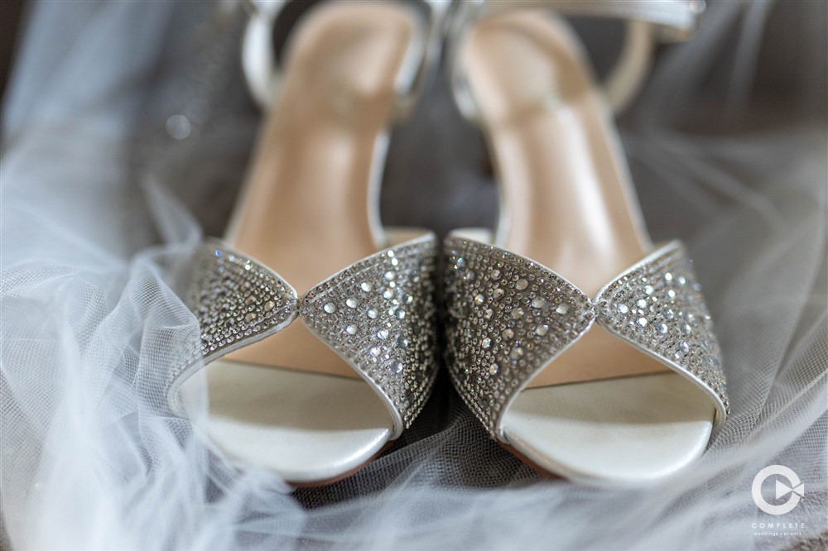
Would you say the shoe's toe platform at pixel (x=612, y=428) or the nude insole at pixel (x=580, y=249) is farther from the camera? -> nude insole
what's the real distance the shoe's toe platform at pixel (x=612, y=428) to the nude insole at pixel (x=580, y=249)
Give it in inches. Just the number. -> 3.4
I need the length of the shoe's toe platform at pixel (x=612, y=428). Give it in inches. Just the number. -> 2.4
